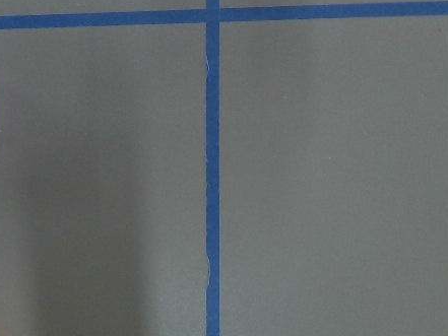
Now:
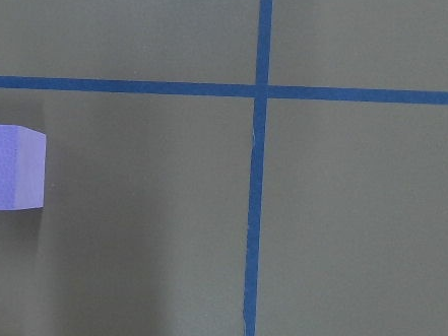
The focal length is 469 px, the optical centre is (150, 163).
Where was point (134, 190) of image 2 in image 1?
[86, 130]
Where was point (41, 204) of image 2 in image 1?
out of view
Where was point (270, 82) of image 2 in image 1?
[222, 5]
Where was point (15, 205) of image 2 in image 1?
out of view
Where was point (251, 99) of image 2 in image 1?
[202, 25]
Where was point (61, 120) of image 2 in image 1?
[3, 61]
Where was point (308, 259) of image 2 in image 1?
[271, 190]
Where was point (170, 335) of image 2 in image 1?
[132, 278]
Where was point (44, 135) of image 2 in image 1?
out of view
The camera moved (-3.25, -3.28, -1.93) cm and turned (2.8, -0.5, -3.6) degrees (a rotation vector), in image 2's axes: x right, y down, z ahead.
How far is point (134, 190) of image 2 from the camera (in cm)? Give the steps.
Same point in image 1: (86, 130)
Lens distortion: small
Without the rotation = (86, 130) rotated by (-2.8, 0.5, 3.6) degrees = (92, 149)
Disparity in x = 92 - 134 = -42 px
Pixels from centre = 92 - 150 = -58 px
Depth = (focal length * move right - pixels from centre * move ahead) / disparity = (469 * (-3.25) - (-58) * (-1.93)) / (-42) = (-1524.25 - 111.94) / (-42) = -1636.19 / (-42) = 39.0 cm
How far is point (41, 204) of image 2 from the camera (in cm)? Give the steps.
Same point in image 1: out of view, so can't triangulate
Depth by eye: about 38.8 cm
